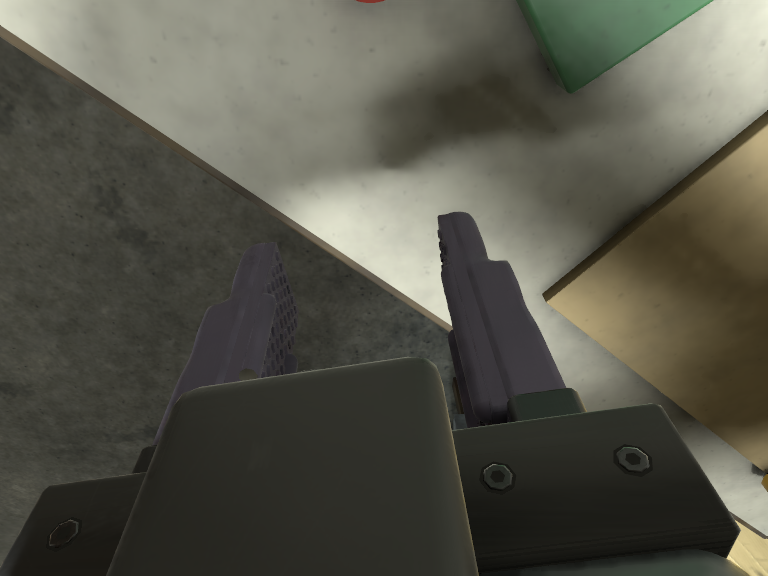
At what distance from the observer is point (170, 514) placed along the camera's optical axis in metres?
0.045

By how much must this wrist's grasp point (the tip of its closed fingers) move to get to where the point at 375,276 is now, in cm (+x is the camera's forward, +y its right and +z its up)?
(9.3, 0.2, -0.1)

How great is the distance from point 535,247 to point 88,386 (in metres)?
1.527

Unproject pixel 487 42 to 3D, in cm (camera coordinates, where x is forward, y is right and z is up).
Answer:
(18.9, 4.0, 9.4)

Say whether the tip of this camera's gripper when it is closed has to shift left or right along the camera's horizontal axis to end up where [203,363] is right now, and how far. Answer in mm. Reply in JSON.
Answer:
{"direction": "left", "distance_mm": 34}

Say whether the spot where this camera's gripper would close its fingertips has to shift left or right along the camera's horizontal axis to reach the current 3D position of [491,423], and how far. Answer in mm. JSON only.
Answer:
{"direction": "right", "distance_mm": 26}

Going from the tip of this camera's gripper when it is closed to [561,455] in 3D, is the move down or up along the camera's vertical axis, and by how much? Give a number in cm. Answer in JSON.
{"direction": "down", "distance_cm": 3.0}

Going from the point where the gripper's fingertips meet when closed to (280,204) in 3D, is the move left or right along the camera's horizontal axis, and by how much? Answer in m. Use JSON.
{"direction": "left", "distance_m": 0.041}

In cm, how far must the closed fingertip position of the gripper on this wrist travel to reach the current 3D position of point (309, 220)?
8.1

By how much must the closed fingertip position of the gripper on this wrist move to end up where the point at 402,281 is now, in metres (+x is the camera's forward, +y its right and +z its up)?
(0.095, 0.016, -0.004)

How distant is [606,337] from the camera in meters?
0.271

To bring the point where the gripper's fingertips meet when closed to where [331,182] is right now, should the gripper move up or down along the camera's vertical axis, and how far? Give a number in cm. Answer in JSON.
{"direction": "up", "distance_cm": 4.0}

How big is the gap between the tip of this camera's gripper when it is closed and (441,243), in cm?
2.8

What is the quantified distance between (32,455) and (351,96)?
74.27 inches

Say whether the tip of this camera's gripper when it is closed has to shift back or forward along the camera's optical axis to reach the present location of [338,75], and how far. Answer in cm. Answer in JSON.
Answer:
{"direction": "forward", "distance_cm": 3.6}

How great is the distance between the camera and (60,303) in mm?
1248

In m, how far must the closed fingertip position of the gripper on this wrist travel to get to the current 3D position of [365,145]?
0.075

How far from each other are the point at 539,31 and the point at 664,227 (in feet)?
0.375

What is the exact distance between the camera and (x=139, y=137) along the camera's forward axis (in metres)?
1.015

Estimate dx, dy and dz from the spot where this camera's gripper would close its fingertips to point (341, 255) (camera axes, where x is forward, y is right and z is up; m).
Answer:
(0.085, -0.015, 0.009)
